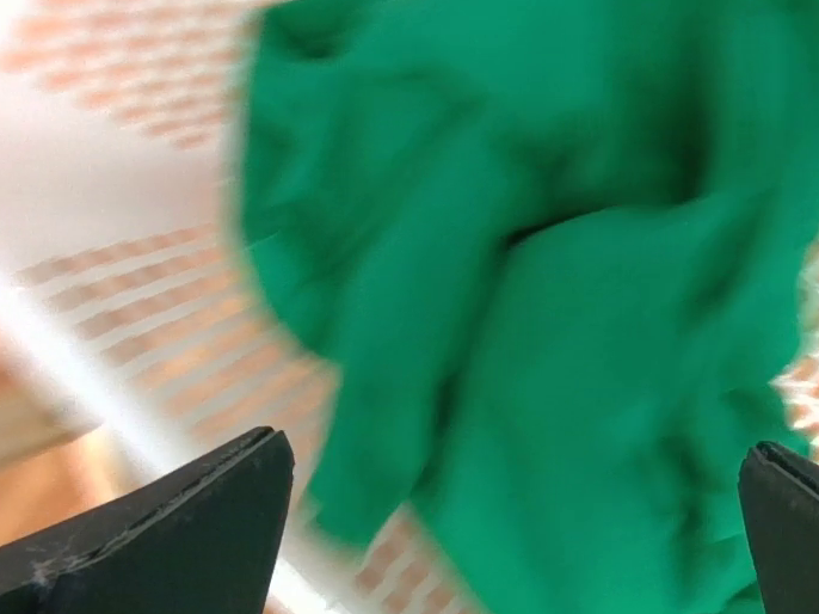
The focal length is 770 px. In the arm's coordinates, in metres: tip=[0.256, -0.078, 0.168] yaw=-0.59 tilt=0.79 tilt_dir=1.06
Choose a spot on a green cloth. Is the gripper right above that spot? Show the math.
Green cloth: pixel (550, 116)
Spot straight below the gripper: (536, 404)
Error right in the picture ≈ 0.005 m
Error up in the picture ≈ 0.081 m
Picture right, in the arm's axes = (cos(yaw), sin(yaw)) = (cos(-0.59), sin(-0.59)) = (0.831, -0.556)
Picture up, in the arm's axes = (-sin(yaw), cos(yaw)) = (0.556, 0.831)
Move = error right × picture right + error up × picture up = 0.005 × (0.831, -0.556) + 0.081 × (0.556, 0.831) = (0.049, 0.065) m
Target = tip + move = (0.256, -0.078) + (0.049, 0.065) = (0.305, -0.013) m
Length of the move = √(0.049² + 0.065²) = 0.081 m
Lined up (within 0.02 m)? 0.081 ≥ 0.02, so no
